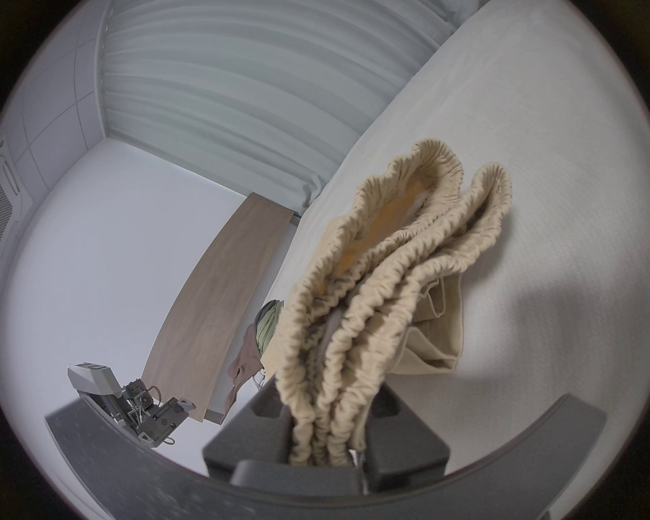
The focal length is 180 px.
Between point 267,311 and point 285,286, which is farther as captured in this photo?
point 285,286

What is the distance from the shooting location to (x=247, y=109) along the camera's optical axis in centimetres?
77.8

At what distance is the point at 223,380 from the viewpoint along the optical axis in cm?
73.0

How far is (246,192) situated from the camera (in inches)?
50.28

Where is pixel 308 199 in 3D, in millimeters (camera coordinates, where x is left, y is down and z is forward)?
(117, -446, 1240)

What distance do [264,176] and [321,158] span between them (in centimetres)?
43.0

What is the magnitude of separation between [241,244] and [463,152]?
1187 millimetres

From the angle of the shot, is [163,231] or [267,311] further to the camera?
[163,231]

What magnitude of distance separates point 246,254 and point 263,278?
0.194 m

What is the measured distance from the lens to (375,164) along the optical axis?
0.357m

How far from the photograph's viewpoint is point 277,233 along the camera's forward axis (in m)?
1.247

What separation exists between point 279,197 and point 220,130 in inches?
25.02

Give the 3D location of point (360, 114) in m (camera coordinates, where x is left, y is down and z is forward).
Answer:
(-0.185, -0.739, 0.723)

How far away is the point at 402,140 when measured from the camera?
0.274m

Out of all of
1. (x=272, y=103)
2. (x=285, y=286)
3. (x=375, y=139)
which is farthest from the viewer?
(x=272, y=103)

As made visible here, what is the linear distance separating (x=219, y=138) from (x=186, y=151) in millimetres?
364

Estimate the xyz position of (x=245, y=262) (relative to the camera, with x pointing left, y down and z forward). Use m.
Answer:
(0.499, 0.009, 1.060)

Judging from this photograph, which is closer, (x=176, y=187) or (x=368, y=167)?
(x=368, y=167)

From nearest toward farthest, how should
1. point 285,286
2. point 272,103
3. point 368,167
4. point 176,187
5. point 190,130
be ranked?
1. point 368,167
2. point 285,286
3. point 272,103
4. point 190,130
5. point 176,187

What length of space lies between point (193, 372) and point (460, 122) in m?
1.235

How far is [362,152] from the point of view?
568 millimetres

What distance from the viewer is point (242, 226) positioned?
115.3 centimetres

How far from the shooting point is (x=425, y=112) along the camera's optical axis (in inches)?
8.93
